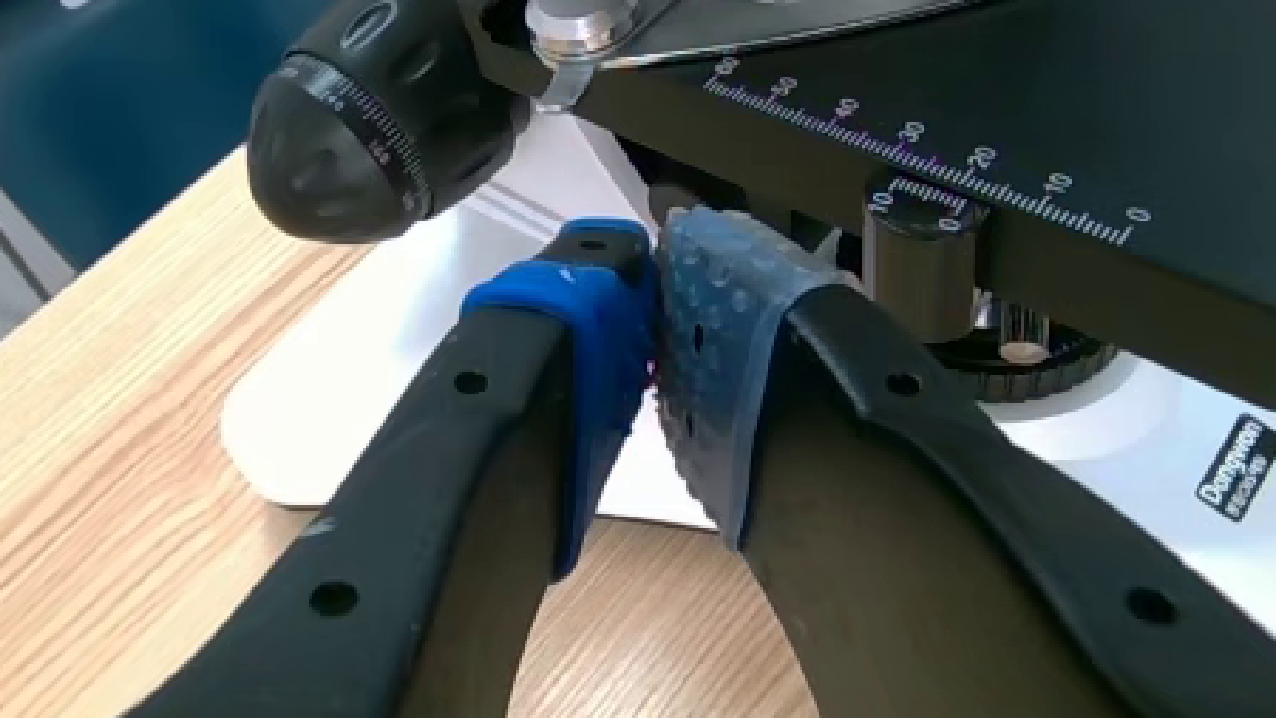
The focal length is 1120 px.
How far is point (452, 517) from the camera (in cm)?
7.8
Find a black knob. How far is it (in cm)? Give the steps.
Position in the image: (381, 126)
Edges: (309, 28), (431, 213)
Size in the image = sqrt((431 - 309)^2 + (213 - 28)^2) = 222 px
Real size ≈ 4.8 cm
Distance = focal length * real size / size in the image = 1120 * 4.8 / 222 = 24.2 cm
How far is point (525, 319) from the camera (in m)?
0.106
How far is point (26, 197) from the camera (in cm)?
102.6
